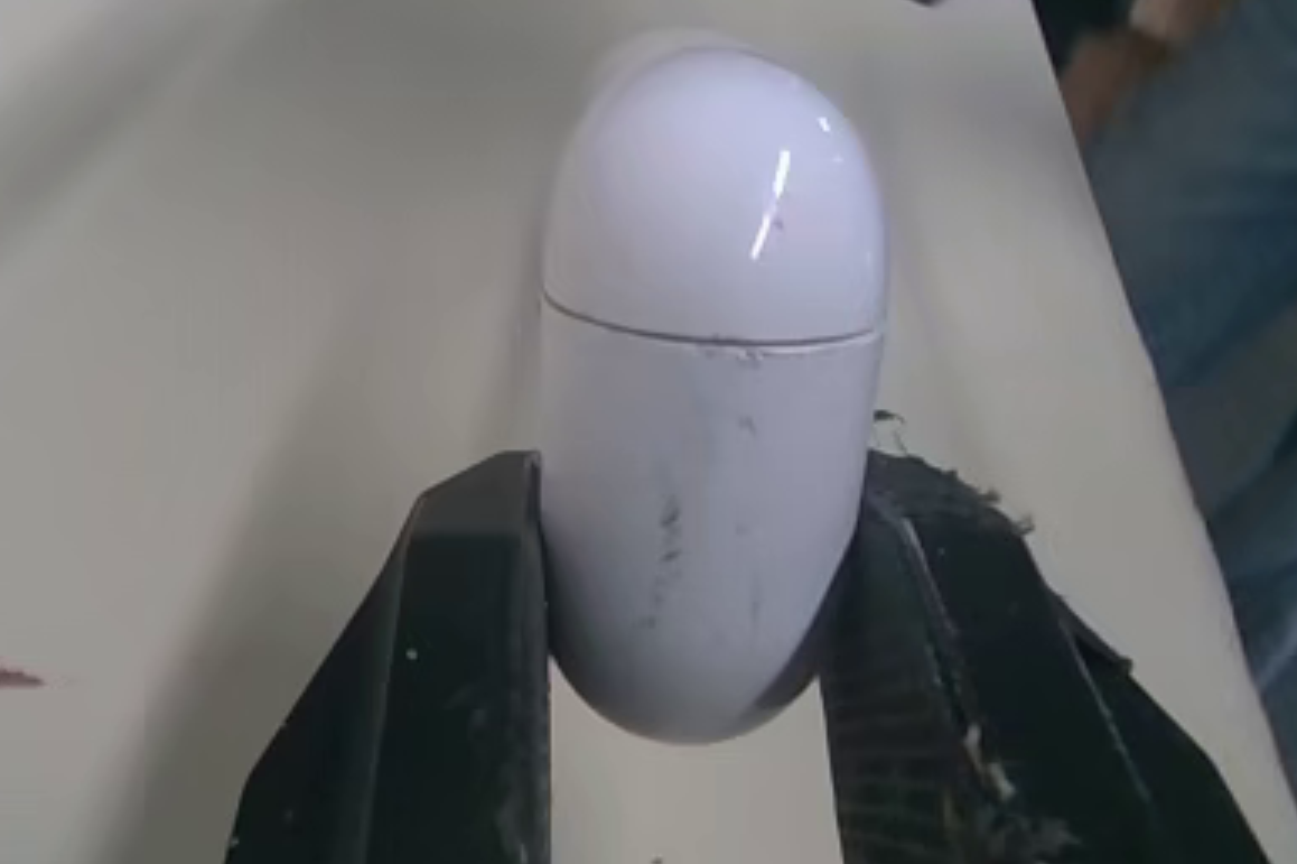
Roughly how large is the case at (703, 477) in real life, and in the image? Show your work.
Physical size ≈ 4.2 cm
Edges: (690, 742), (725, 47)
Size in the image = √((725 − 690)² + (742 − 47)²) = 696 px
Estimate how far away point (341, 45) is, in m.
0.260
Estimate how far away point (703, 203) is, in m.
0.073
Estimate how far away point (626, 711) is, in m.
0.081
